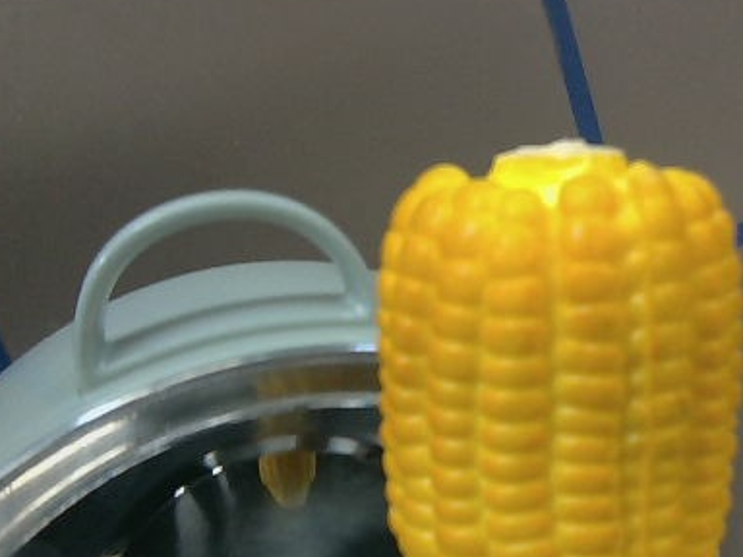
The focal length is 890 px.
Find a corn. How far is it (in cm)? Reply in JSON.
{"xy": [562, 304], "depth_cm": 10.3}
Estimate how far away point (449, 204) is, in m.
0.111
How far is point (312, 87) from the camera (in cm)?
32.8
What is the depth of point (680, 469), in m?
0.114
